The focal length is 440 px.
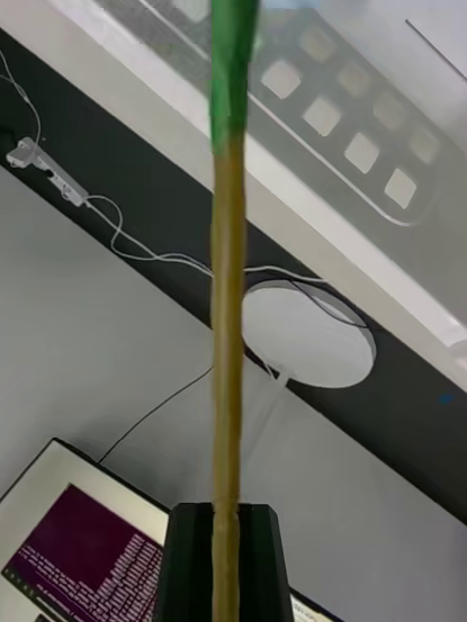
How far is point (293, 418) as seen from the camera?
6.463ft

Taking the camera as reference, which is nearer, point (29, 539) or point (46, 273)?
point (29, 539)

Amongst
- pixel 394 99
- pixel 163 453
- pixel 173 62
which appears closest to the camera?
pixel 173 62

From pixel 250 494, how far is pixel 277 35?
5.743 ft

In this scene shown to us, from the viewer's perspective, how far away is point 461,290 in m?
0.212

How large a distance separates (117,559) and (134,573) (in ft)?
0.200

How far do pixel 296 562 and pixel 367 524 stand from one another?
0.406 m

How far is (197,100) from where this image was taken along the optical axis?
188mm

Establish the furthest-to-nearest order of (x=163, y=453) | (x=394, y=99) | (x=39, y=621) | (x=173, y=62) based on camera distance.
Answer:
(x=163, y=453)
(x=39, y=621)
(x=394, y=99)
(x=173, y=62)

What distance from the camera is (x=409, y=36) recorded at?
0.727 feet

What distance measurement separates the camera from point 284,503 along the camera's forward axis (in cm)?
180.1

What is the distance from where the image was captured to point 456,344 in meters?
0.215

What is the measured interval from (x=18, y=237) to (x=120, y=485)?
3.521 feet

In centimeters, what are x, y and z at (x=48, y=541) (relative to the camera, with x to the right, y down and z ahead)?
(-52.3, 65.5, 125.4)

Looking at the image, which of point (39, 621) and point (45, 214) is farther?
point (45, 214)

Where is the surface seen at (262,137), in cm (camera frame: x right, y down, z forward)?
(1.3, -7.6, 19.0)

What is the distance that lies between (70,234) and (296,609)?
1558 millimetres

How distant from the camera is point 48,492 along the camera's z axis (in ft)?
4.427

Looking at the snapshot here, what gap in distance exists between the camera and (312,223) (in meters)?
0.206

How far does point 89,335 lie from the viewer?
1.738 meters

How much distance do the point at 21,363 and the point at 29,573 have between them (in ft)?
2.289

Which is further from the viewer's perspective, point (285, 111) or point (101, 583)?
point (101, 583)

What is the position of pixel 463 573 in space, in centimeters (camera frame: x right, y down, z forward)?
(106.2, 121.5, 207.9)
